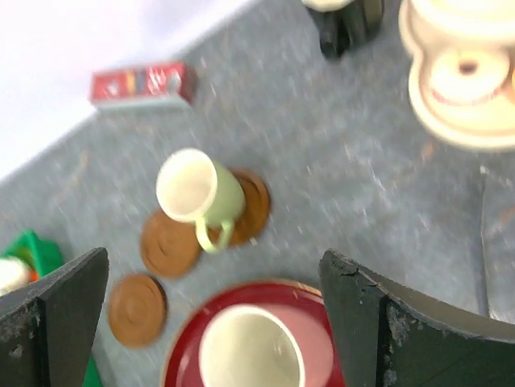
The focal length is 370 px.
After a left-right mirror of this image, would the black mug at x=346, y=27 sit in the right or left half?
left
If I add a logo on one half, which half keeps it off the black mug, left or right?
left
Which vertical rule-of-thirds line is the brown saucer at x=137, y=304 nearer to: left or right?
left
